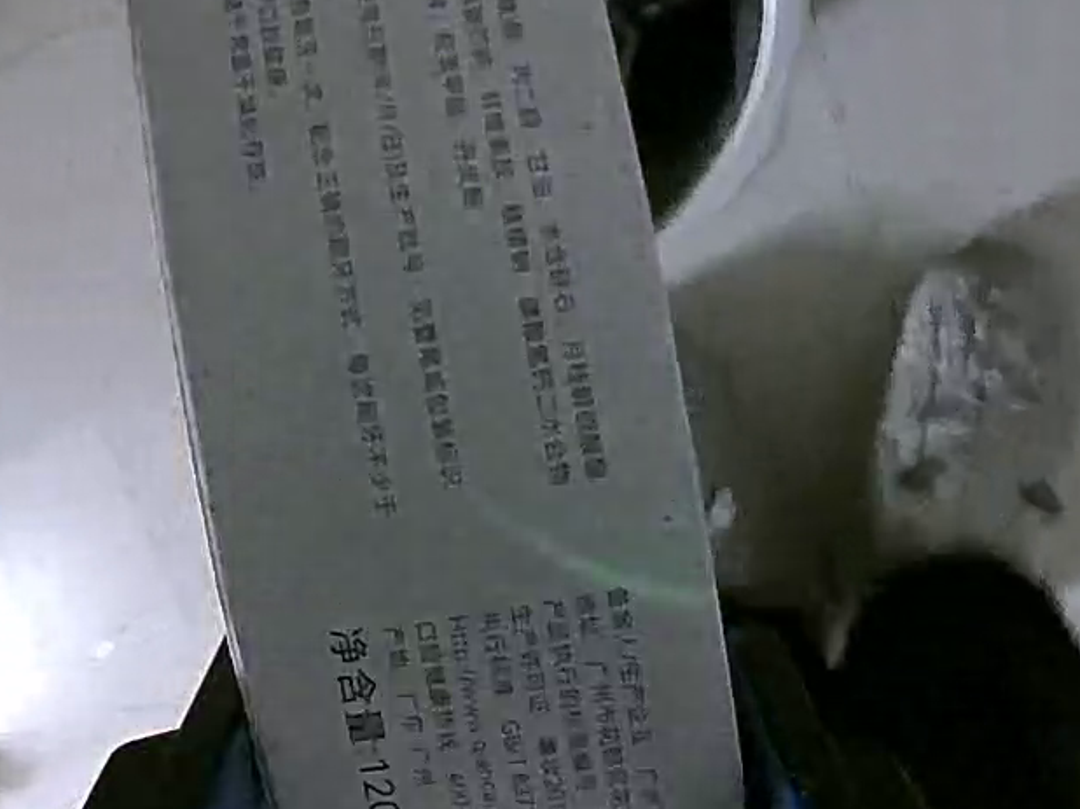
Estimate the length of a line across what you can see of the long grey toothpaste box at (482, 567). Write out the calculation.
Actual size ≈ 4.7 cm
Edges: (227, 613), (703, 528)
Size in the image = √((703 − 227)² + (613 − 528)²) = 484 px
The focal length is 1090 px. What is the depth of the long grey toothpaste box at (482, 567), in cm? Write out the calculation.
Distance from the camera = focal length × actual size / size in the image = 1090 × 4.7 / 484 = 10.6 cm
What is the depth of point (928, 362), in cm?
57.2
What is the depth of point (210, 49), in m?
0.100
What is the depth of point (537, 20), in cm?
10.2
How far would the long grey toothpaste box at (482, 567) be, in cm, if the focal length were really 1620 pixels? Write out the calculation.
Distance from the camera = focal length × actual size / size in the image = 1620 × 4.7 / 484 = 15.7 cm
